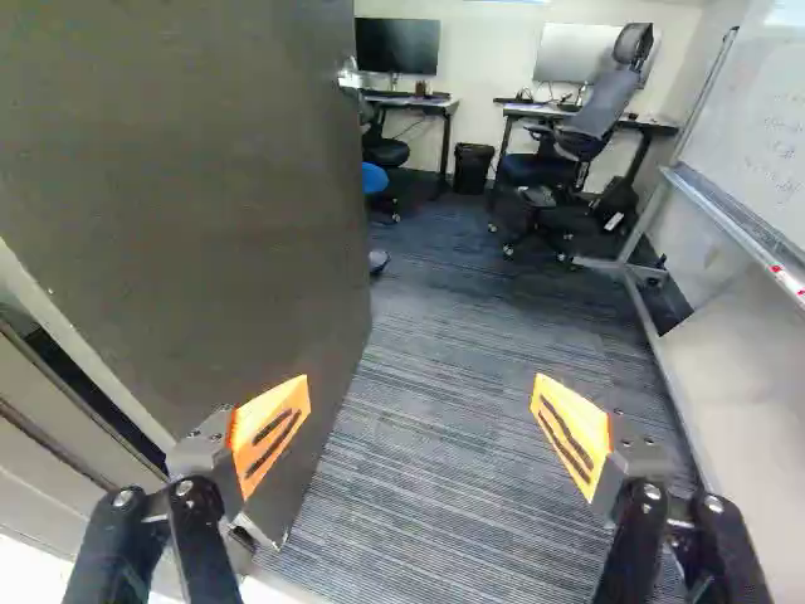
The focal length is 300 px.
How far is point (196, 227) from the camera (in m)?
0.397
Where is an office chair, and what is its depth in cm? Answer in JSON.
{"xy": [593, 113], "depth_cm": 173.3}
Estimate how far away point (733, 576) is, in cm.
7.5
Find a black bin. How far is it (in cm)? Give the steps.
Pixel: (473, 166)
Edge pixels: (455, 167), (488, 171)
Apparent size = √((488 − 455)² + (171 − 167)²) = 33 px
Physical size ≈ 31.4 cm
Depth = focal length × physical size ÷ apparent size = 300 × 31.4 ÷ 33 = 285.5 cm
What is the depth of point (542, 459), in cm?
102.7
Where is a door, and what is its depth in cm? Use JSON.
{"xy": [190, 190], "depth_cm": 37.7}
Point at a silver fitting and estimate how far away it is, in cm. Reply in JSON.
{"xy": [351, 77], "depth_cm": 72.6}
